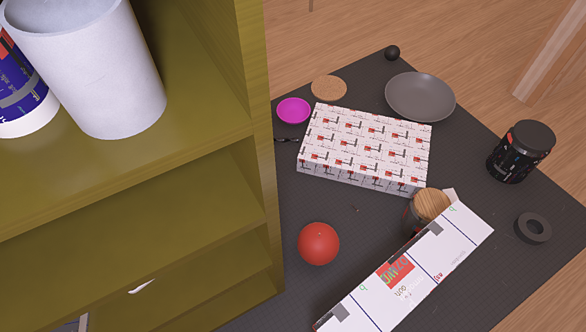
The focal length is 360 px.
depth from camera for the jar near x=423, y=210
It's 63.7 cm away.
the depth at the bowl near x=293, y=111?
Maybe 89.6 cm.
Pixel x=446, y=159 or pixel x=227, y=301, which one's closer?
The nearer one is pixel x=227, y=301.
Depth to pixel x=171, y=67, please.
Approximately 29.1 cm.
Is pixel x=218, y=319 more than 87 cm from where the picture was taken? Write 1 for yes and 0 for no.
0
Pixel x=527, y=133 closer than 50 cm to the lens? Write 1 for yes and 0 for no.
0
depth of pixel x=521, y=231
Roughly 70.0 cm.
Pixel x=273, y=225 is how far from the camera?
That's 41.6 cm.
